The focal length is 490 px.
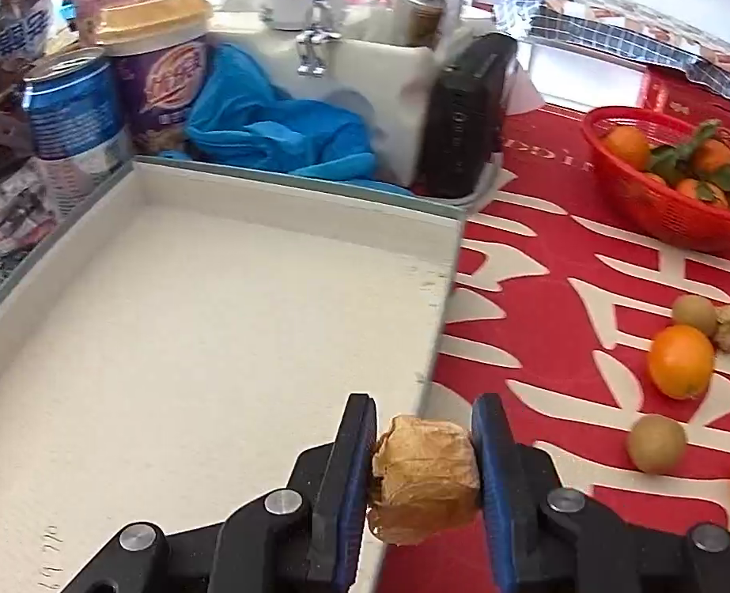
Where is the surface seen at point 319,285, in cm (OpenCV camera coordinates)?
(-2.3, -0.5, 25.1)

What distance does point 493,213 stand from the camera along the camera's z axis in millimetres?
312

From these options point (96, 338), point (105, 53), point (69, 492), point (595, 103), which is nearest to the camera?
point (69, 492)

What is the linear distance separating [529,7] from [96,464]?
159.6cm

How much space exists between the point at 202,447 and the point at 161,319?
0.258ft

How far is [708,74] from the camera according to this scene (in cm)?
114.0

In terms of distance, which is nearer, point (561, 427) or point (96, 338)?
point (561, 427)

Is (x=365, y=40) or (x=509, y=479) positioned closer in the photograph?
(x=509, y=479)

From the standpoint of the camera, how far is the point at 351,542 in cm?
7.8

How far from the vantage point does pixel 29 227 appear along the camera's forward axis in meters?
0.282

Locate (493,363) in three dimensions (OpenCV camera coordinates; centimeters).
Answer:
(6.0, 3.2, 22.1)

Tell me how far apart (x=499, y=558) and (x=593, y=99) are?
66.72 inches

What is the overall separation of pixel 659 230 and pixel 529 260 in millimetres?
104

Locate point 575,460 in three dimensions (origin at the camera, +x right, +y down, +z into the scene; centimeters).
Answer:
(8.7, 7.0, 18.3)

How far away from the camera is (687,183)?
26.4 cm

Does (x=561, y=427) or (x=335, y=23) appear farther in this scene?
(x=335, y=23)

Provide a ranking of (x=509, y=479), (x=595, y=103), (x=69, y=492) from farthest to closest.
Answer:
(x=595, y=103) → (x=69, y=492) → (x=509, y=479)

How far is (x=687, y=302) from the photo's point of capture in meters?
0.222

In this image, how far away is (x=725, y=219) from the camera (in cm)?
24.1

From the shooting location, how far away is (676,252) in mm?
288

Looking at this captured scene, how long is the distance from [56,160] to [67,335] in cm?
10.6

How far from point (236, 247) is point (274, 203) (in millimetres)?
33

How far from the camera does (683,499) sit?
0.163 m
